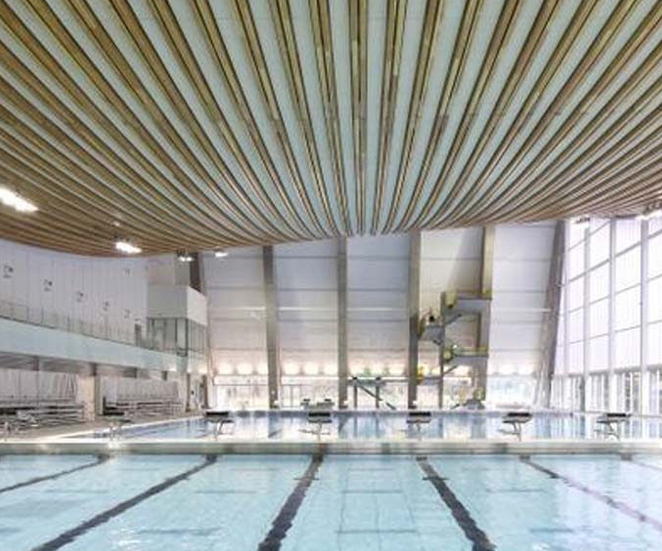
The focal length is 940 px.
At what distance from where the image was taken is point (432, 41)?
8061mm

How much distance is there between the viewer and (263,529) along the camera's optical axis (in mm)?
8002

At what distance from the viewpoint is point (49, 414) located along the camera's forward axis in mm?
21263

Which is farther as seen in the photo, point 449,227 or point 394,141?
point 449,227

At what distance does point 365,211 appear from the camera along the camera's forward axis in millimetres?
18792

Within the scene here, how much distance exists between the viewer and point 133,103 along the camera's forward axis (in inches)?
387

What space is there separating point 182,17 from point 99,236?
546 inches

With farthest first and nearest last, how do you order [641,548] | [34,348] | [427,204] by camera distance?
[34,348]
[427,204]
[641,548]

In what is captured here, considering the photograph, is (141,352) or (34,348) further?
(141,352)

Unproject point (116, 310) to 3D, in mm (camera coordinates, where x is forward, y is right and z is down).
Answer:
(28653, -6367, 1002)

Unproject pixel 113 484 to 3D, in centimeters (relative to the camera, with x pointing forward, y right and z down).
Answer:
(1101, -244, 234)

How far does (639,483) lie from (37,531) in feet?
21.5

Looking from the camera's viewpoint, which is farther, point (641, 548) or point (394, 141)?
point (394, 141)

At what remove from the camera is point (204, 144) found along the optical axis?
11938 mm

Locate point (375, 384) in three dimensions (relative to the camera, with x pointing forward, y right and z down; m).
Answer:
(33.74, 1.62, 3.84)

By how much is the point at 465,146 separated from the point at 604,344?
20.6 metres

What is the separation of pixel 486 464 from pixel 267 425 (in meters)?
12.3

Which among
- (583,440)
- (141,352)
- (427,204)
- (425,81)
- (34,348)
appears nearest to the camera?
(425,81)

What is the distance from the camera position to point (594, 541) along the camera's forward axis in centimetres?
736

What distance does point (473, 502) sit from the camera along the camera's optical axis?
9396mm

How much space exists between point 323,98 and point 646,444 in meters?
7.53

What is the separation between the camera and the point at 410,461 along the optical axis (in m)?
13.0

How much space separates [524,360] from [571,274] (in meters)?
5.35
